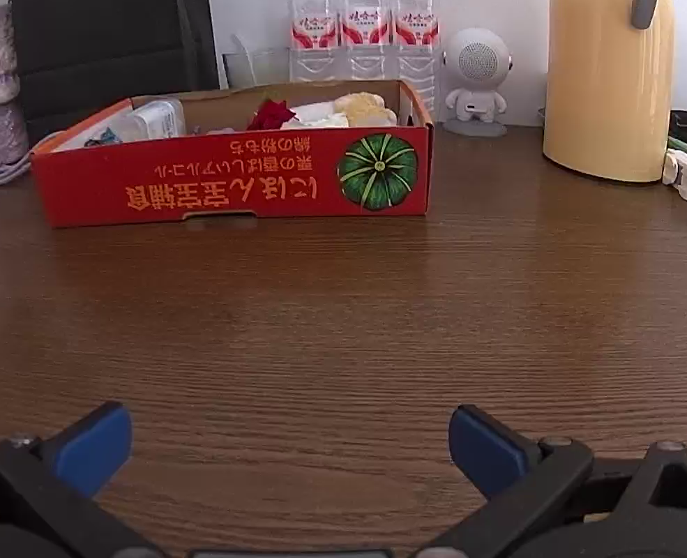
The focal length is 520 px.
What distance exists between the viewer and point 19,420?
211 mm

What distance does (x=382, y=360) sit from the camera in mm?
251

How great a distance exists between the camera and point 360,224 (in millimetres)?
384

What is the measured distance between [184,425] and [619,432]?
19.3 centimetres

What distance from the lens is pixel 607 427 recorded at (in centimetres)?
20.2

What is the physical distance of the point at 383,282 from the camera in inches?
12.38

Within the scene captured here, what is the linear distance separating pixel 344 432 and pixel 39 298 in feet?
0.773

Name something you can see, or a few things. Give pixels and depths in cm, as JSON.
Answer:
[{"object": "small white speaker", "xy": [479, 77], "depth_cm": 57.8}]

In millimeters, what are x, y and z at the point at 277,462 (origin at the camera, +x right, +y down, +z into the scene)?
(-25, 73, 197)

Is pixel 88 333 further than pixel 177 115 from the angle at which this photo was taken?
No

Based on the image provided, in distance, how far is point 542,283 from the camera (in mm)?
309

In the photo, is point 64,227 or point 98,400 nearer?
point 98,400

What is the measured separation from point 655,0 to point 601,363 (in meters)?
0.341

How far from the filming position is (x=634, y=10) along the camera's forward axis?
14.50 inches

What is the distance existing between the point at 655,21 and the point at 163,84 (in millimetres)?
546

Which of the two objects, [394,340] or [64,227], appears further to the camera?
[64,227]

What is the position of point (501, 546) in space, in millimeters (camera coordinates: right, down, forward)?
(22, 35, 60)

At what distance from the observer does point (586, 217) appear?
39.7cm
